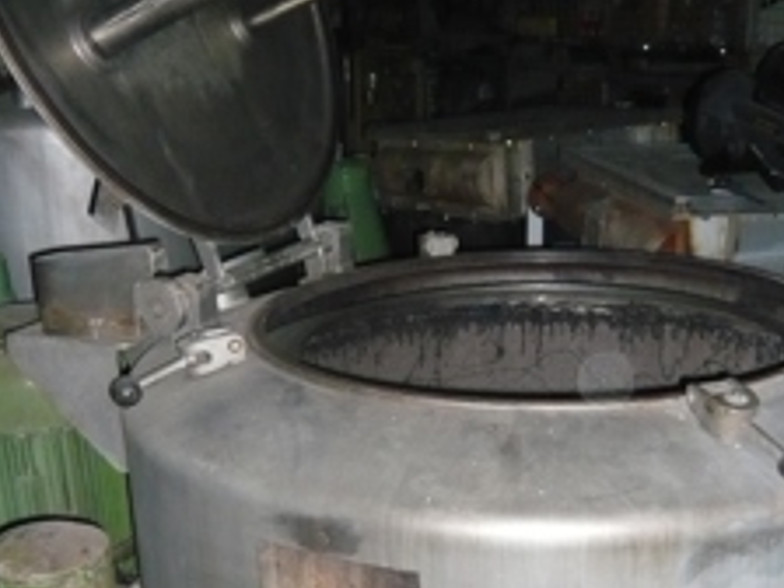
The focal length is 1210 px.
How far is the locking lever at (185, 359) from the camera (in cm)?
165.3
